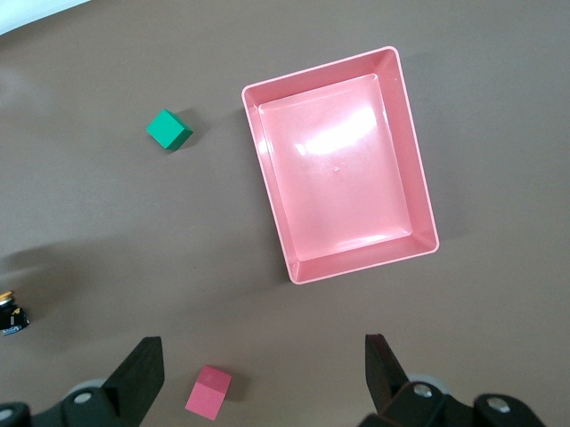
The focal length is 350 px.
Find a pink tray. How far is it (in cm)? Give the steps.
Location: (419, 209)
Endpoints: (317, 67), (368, 267)
Size in pixels = sqrt((368 - 317)^2 + (267 - 67)^2) = 206 px
True size ≈ 32.4 cm
Distance = focal length * true size / size in pixels = 350 * 32.4 / 206 = 55.0 cm
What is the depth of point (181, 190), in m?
0.65
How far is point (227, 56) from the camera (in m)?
0.61
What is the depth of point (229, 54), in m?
0.61
